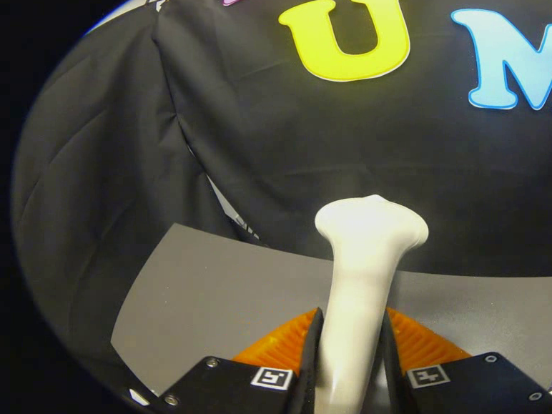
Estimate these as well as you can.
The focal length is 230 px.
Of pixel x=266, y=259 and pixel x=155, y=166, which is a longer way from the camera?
Pixel x=155, y=166
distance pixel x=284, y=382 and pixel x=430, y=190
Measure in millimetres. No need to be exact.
605 millimetres
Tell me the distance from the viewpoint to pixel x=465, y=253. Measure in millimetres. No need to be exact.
537 millimetres
